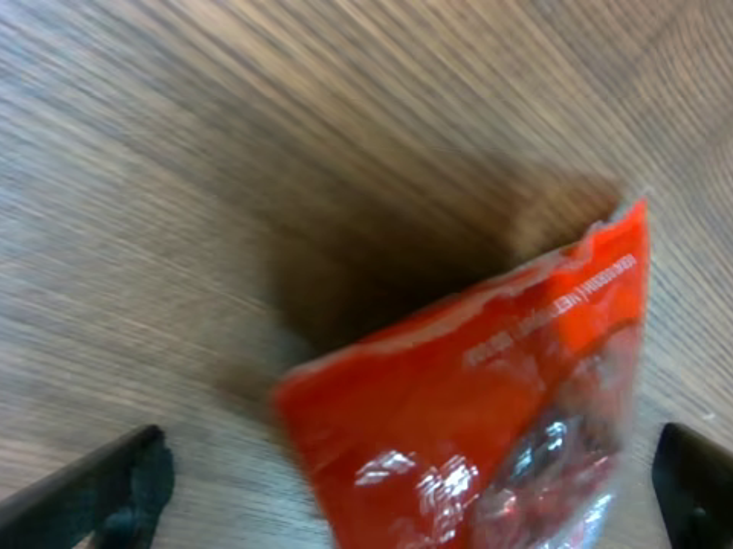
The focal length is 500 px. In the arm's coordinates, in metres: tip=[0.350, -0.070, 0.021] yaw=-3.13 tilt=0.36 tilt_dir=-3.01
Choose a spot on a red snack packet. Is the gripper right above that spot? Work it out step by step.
Red snack packet: at (454, 420)
Spot straight below the gripper: (408, 451)
Error right in the image ≈ 0.005 m
Error up in the image ≈ 0.012 m
Image right, in the arm's axes = (cos(yaw), sin(yaw)) = (cos(-3.13), sin(-3.13)) = (-1.000, -0.012)
Image up, in the arm's axes = (-sin(yaw), cos(yaw)) = (0.012, -1.000)
Move = error right × image right + error up × image up = 0.005 × (-1.000, -0.012) + 0.012 × (0.012, -1.000) = (-0.005, -0.012) m
Goal = tip + move = (0.350, -0.070) + (-0.005, -0.012) = (0.345, -0.082) m
Length of the move = √((-0.005)² + (-0.012)²) = 0.013 m
Lined up (within 0.02 m)? 0.013 < 0.02, so yes
